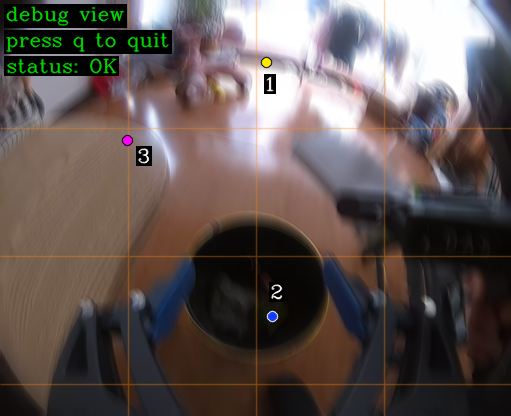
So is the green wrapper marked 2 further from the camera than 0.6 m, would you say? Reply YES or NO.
NO.
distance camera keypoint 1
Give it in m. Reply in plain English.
Seen from the camera, keypoint 1 lies at a depth of 2.349 m.
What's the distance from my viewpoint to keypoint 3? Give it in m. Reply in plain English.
The range from the camera to keypoint 3 is 0.170 m.
